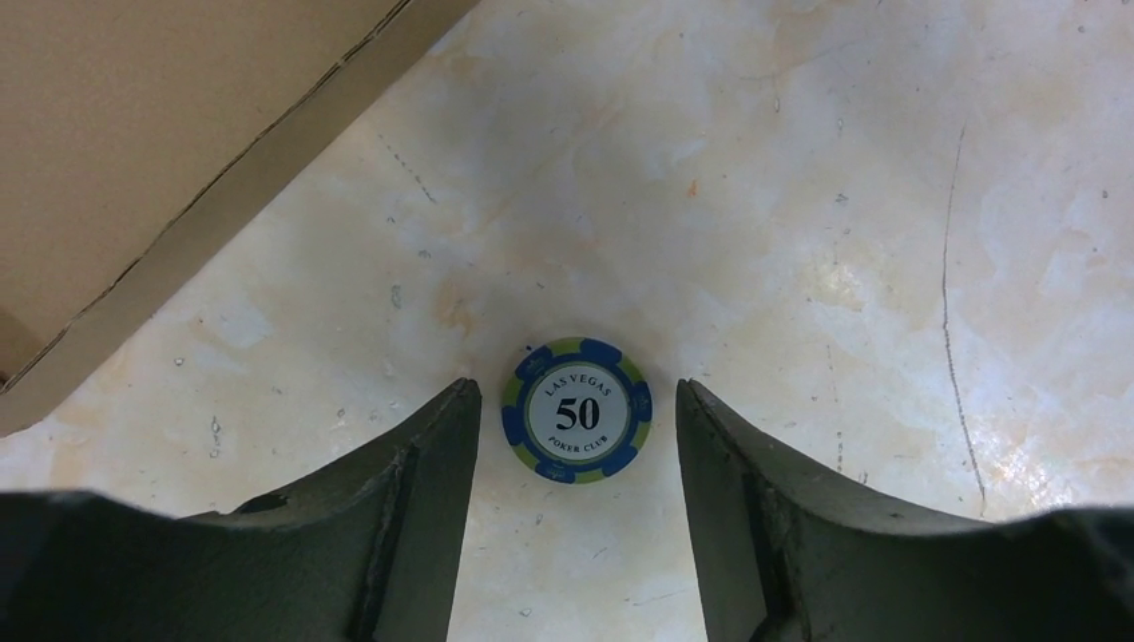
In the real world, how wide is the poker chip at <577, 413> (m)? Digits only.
0.040

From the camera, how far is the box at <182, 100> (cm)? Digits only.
13.9

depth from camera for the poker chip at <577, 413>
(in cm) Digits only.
15.4

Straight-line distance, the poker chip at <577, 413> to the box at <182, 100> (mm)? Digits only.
125

